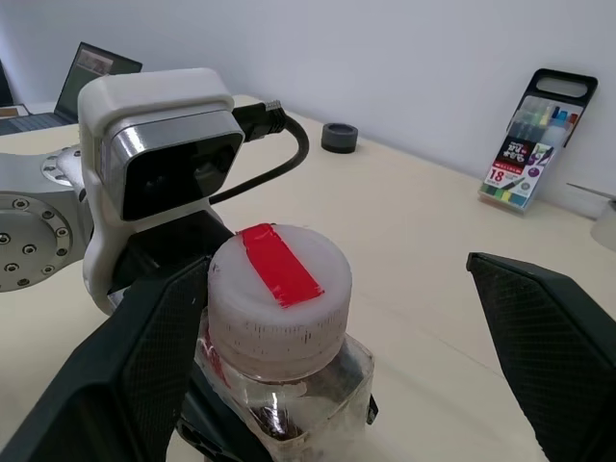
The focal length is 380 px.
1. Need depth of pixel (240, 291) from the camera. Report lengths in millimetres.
95 millimetres
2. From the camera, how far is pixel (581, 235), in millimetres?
501 millimetres
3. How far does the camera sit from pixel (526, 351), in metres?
0.08 metres
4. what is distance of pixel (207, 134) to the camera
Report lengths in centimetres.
11 centimetres
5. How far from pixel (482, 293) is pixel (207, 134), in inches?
4 inches
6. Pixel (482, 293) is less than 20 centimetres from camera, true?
yes
